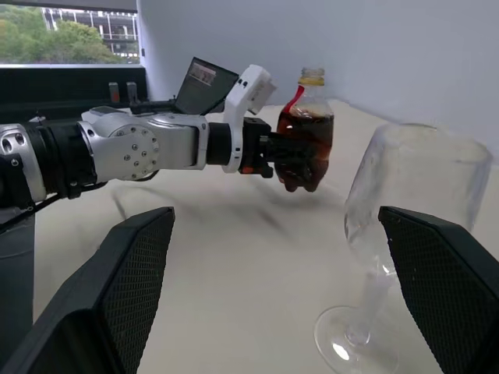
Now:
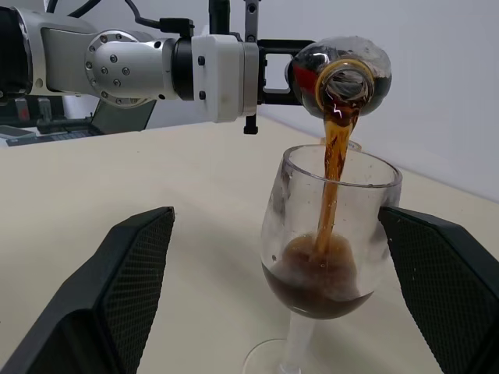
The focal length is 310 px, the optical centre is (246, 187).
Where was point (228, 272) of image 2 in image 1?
[313, 242]
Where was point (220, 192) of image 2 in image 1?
hidden
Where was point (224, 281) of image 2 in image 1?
[309, 249]
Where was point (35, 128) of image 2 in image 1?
[128, 108]
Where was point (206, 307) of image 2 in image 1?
[295, 268]
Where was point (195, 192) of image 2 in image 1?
hidden
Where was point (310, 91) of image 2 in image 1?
moved
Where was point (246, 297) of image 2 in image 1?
[330, 264]
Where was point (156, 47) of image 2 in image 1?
moved
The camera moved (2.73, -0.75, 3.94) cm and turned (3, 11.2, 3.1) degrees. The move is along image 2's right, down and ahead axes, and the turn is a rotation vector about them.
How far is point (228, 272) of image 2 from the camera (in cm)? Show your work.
In image 1: (313, 242)
Lens distortion: small
Without the rotation = (313, 242) rotated by (-3, -11.2, -3.1) degrees = (255, 255)
Shift in x = 255 - 228 = 27 px
Pixels from centre = 255 - 246 = 9 px
Depth = (focal length * move right - pixels from centre * move ahead) / shift = (310 * 2.73 - 9 * 3.94) / 27 = (846.3 - 35.46) / 27 = 810.84 / 27 = 30.0 cm
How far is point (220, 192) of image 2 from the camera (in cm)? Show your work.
In image 1: hidden, so can't triangulate
Depth ~ 44.5 cm
